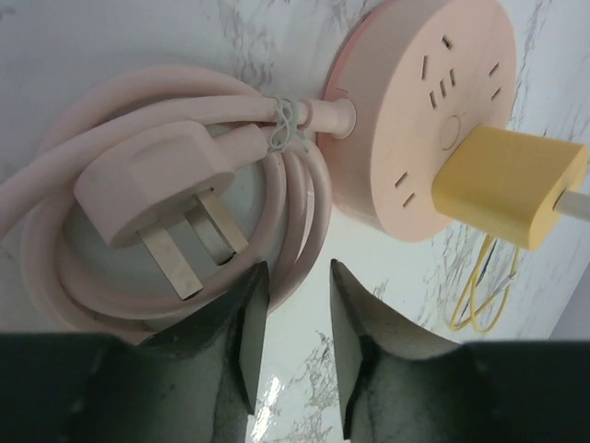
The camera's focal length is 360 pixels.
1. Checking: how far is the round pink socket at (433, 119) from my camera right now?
5.3 inches
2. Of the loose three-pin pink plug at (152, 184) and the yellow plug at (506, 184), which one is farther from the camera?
The yellow plug
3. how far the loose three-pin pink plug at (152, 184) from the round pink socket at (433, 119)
4.1 inches
